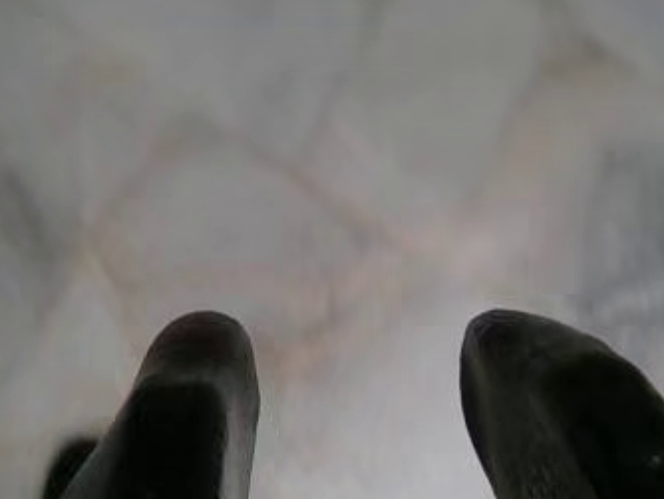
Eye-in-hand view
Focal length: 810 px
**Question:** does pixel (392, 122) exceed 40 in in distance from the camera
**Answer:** no

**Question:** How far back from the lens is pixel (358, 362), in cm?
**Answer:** Relative to the camera, pixel (358, 362) sits at a depth of 67 cm.

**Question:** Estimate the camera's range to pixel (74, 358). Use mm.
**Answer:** From the viewpoint of this photo, pixel (74, 358) is 626 mm away.

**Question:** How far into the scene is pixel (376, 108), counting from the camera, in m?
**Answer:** In camera coordinates, pixel (376, 108) has a depth of 0.70 m.

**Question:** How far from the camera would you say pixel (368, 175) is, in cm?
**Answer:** The estimated depth of pixel (368, 175) from the camera is 69 cm.

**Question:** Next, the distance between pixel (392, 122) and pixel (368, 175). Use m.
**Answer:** The segment joining pixel (392, 122) and pixel (368, 175) has a length of 0.05 m.

